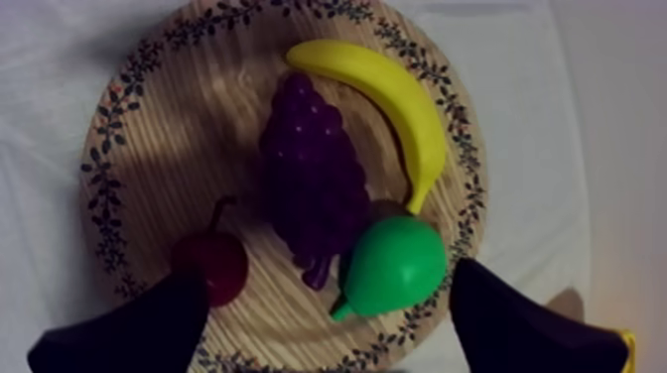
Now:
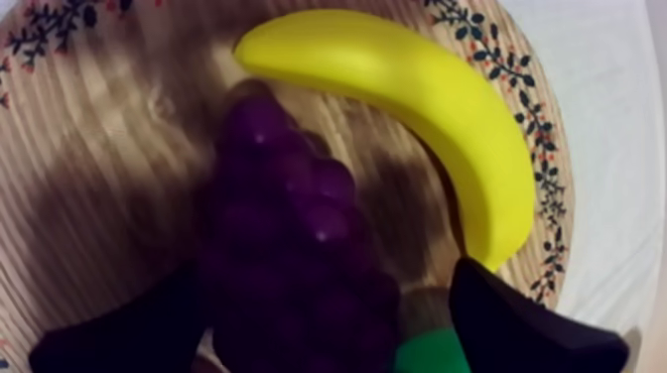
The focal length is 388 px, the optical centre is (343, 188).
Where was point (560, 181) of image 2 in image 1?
[473, 143]
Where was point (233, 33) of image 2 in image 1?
[282, 48]
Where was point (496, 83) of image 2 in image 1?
[424, 81]
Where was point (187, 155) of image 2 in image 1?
[256, 106]
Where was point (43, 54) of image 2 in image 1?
[185, 44]
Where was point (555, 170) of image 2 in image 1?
[468, 136]
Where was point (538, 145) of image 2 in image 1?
[455, 119]
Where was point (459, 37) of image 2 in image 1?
[400, 55]
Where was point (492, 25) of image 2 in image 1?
[422, 48]
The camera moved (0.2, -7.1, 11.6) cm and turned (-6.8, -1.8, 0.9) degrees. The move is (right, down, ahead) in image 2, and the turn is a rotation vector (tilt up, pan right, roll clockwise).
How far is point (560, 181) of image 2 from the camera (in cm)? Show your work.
Match in image 1: (473, 143)
Lens distortion: too large to triangulate
Estimated depth ≈ 18.0 cm
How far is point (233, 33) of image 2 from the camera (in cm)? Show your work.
Match in image 1: (282, 48)
Lens distortion: too large to triangulate
Estimated depth ≈ 11.8 cm
